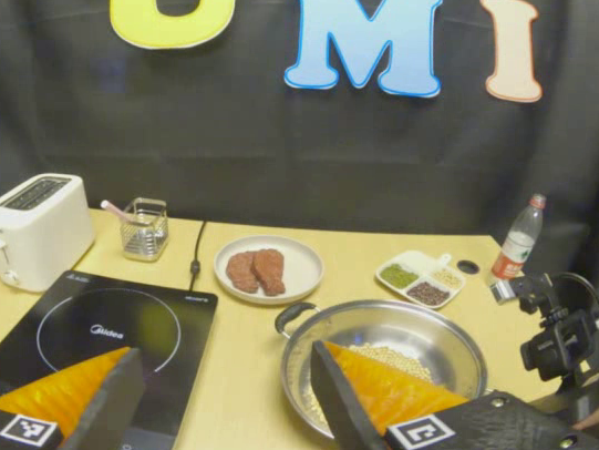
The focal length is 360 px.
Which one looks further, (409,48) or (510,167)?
(510,167)

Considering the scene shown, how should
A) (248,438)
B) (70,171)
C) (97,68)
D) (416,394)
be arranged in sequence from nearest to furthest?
(416,394), (248,438), (97,68), (70,171)

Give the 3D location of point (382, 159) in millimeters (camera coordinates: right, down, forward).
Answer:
(208, -176, 841)

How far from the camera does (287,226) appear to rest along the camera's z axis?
0.922 metres

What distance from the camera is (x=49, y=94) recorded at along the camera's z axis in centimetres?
68.1

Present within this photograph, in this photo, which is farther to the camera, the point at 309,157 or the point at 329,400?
the point at 309,157

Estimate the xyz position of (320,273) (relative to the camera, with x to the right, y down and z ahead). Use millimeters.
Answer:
(43, 107, 685)

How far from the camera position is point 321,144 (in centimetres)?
81.3

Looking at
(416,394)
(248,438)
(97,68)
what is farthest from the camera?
(97,68)

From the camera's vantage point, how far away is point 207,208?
2.894 feet

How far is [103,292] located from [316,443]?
0.428 meters

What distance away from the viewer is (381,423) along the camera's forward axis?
98 mm

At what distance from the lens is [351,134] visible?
805 millimetres

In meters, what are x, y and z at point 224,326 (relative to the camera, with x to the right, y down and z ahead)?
(-0.118, 0.194, 0.559)

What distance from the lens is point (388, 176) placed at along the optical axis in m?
0.866

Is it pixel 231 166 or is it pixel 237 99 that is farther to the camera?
pixel 231 166

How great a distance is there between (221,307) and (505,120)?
0.862m

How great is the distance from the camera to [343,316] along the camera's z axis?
0.530 meters

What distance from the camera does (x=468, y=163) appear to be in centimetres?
86.0

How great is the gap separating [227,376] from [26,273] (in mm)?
408

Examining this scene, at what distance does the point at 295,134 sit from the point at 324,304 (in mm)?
434

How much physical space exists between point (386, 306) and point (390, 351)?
8.4 centimetres

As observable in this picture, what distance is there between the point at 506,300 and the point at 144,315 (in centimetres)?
70.5
